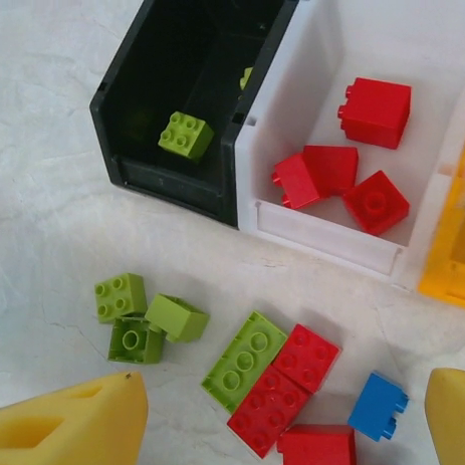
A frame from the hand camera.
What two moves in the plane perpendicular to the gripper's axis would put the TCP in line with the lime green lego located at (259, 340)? 15 mm to the left; 107 mm down
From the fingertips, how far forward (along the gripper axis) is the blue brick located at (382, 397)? ~91 mm
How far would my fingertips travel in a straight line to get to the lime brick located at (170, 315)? ~192 mm
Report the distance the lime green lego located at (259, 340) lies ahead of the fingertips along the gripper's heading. ~144 mm
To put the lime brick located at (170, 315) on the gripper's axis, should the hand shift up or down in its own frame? down
